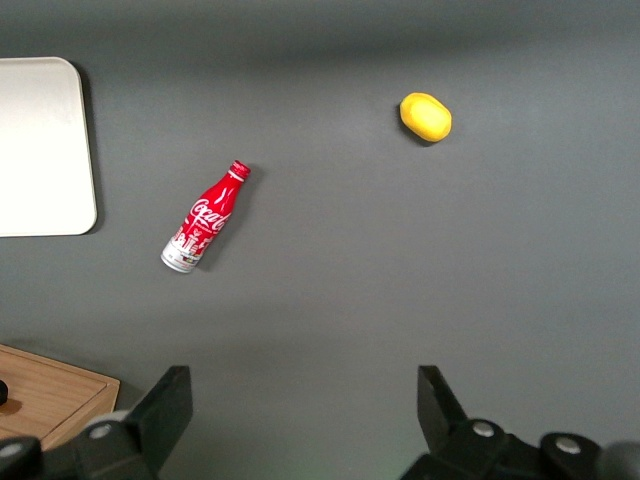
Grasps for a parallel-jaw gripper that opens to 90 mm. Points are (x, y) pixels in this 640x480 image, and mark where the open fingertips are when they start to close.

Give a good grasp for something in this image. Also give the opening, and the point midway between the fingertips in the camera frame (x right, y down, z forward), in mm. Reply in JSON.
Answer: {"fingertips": [[407, 137], [440, 99]], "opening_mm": 73, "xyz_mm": [148, -181, 572]}

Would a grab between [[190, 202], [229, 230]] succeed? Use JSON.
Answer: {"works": true}

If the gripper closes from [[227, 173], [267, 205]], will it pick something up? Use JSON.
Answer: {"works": false, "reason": "off_balance"}

